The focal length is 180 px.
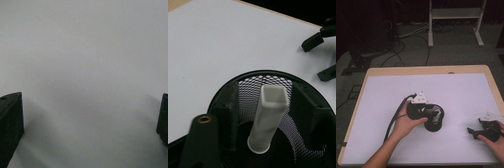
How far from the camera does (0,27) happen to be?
140 millimetres

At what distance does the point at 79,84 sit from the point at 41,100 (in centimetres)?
2.5

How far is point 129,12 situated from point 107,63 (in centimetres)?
5.8

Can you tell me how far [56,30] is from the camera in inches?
5.54

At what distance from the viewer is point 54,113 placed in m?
0.106

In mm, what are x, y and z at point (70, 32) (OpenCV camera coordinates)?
(-11, -39, 140)

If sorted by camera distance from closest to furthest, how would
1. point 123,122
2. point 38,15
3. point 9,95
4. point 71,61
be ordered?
point 9,95 → point 123,122 → point 71,61 → point 38,15

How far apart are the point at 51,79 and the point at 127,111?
51mm

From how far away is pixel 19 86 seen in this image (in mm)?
114

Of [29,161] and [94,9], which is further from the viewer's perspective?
[94,9]

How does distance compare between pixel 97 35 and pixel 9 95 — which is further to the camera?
pixel 97 35

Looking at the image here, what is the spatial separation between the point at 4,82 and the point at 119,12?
0.350 ft

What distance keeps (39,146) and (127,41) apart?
95 millimetres

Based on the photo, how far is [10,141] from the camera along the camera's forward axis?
7.4 cm

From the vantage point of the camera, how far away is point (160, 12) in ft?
0.515

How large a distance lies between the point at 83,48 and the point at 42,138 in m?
0.068

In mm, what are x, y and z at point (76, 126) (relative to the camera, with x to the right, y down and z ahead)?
(-4, 24, 103)

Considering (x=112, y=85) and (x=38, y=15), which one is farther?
(x=38, y=15)

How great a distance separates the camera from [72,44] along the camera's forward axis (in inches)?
5.28

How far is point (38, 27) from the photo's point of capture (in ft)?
0.465

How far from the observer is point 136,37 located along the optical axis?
0.461ft

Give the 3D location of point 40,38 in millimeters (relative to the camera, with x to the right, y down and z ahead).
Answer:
(-32, -34, 136)

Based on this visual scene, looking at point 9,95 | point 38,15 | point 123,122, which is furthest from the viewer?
point 38,15
